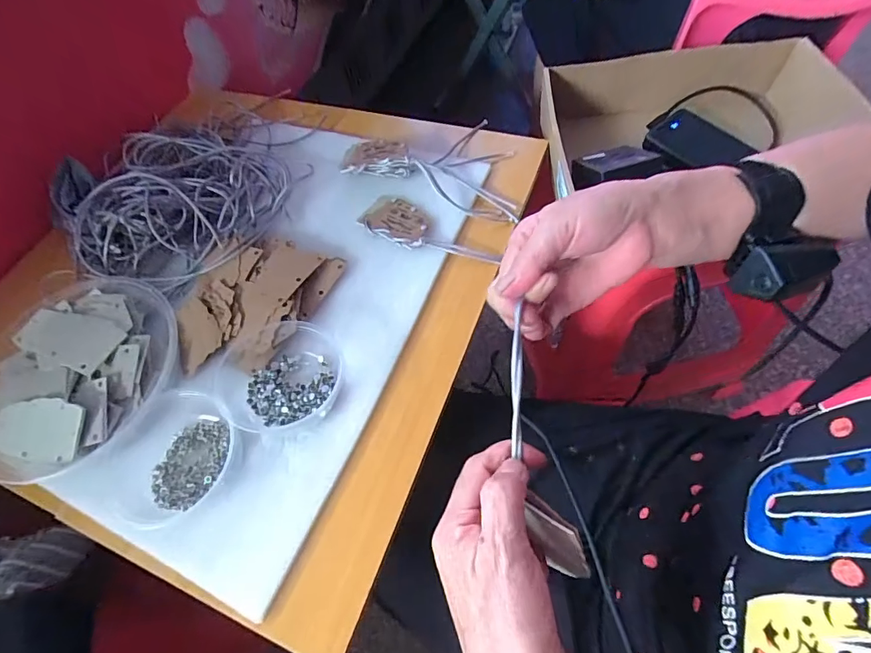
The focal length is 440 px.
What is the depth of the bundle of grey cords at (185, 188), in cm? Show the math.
Edge pixels: (73, 254), (288, 168)
Real size ≈ 28.5 cm
Apparent size = sqrt((288 - 73)^2 + (254 - 168)^2) = 232 px
Depth = focal length * real size / apparent size = 440 * 28.5 / 232 = 54.1 cm
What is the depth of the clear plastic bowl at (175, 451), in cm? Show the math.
Edge pixels: (216, 402), (115, 512)
Real size ≈ 13.1 cm
Apparent size = sqrt((216 - 115)^2 + (512 - 402)^2) = 149 px
Depth = focal length * real size / apparent size = 440 * 13.1 / 149 = 38.7 cm
